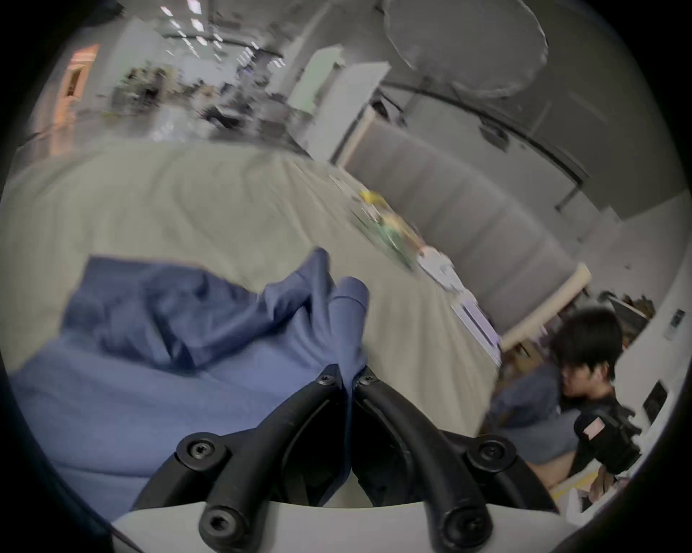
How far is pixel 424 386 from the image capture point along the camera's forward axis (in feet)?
0.84

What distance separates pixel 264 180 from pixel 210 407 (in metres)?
0.51

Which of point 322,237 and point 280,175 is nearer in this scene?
point 322,237

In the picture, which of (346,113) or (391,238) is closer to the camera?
(391,238)

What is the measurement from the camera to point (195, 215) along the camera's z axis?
10.50 inches

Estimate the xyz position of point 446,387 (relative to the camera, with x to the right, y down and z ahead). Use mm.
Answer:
(160, 177, 272)

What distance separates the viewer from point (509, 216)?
1.569 feet

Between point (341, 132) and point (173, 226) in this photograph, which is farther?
point (341, 132)

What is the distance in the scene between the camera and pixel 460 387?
285 millimetres

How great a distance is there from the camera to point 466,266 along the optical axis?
1.963ft

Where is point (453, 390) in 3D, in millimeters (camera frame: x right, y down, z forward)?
(176, 187, 274)

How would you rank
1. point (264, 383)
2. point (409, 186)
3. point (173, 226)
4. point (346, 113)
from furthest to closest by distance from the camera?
point (346, 113), point (409, 186), point (173, 226), point (264, 383)

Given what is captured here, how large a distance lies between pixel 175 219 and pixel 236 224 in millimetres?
106

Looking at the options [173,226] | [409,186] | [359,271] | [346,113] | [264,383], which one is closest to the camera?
[264,383]

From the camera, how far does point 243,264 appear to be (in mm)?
256

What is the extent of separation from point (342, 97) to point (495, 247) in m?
2.92

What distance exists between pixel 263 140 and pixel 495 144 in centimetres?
583.7

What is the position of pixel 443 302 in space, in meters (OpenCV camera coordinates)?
(0.236, 0.062, 0.461)

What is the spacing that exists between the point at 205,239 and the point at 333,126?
2.82 m

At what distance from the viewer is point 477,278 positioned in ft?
1.89

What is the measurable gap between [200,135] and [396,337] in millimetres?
3091

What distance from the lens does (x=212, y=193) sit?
0.33 metres

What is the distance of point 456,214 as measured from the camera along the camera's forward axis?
1.972 ft
